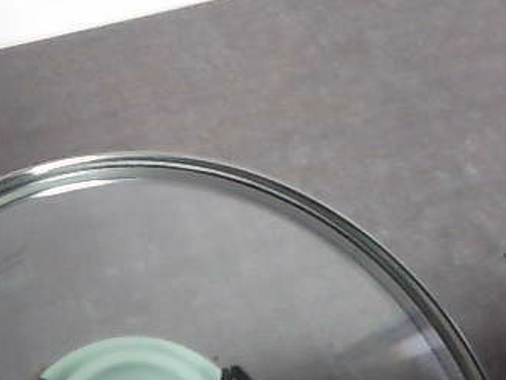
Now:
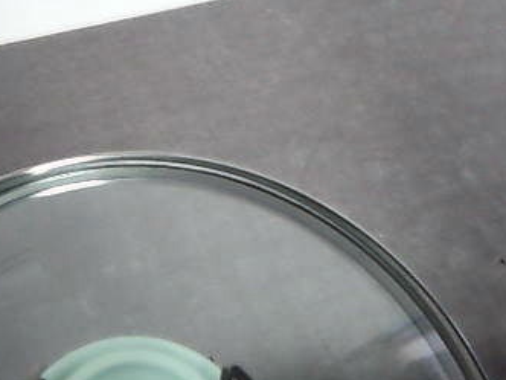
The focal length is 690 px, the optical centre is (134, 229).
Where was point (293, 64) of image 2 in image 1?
[293, 63]
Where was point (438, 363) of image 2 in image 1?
[436, 361]
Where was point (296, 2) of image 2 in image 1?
[295, 0]
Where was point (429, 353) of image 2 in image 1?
[427, 350]
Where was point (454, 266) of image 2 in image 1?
[458, 262]
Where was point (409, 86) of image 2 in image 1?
[409, 82]
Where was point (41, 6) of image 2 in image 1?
[40, 10]
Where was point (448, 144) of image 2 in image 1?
[450, 139]
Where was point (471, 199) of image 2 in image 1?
[474, 194]
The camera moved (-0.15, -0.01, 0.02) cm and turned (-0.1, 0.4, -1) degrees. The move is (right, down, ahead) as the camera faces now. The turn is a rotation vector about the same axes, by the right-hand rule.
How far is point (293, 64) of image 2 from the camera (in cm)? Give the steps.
In image 1: (293, 63)
Lens distortion: small
Corrected for the turn = (293, 63) rotated by (0.1, -0.4, 1) degrees = (291, 65)
Shift in x = 291 - 293 = -2 px, too small to triangulate
Estimated depth: about 56.2 cm
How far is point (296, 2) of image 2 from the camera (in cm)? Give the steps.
In image 1: (295, 0)
Lens distortion: small
Corrected for the turn = (295, 0) rotated by (0.1, -0.4, 1) degrees = (294, 2)
Shift in x = 294 - 296 = -2 px, too small to triangulate
Estimated depth: about 59.6 cm
